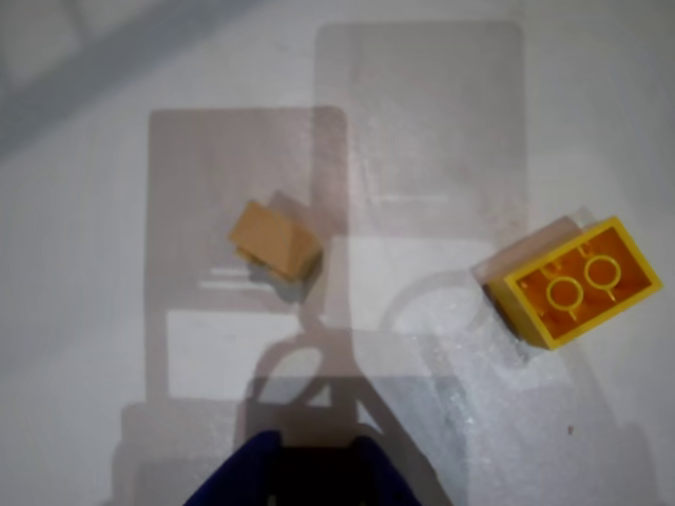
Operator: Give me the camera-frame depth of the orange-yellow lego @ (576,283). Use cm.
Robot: 6.5 cm
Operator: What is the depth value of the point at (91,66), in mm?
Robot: 86 mm
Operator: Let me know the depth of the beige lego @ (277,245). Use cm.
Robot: 6.3 cm
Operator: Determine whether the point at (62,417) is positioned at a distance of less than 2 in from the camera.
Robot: no
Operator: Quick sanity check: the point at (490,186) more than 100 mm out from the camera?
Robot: no
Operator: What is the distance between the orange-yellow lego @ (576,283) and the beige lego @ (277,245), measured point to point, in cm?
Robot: 5.3 cm
